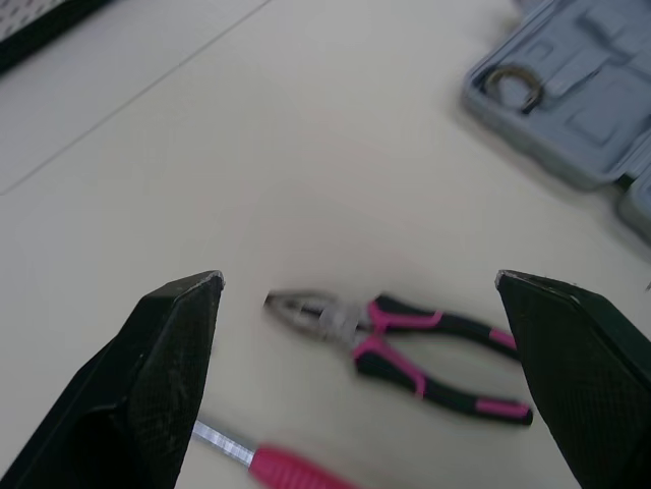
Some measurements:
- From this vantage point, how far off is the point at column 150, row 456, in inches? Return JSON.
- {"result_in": 2.4}
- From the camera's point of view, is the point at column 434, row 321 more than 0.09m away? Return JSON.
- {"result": true}
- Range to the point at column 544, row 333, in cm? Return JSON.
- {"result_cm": 8.1}
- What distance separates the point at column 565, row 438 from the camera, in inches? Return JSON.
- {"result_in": 2.9}
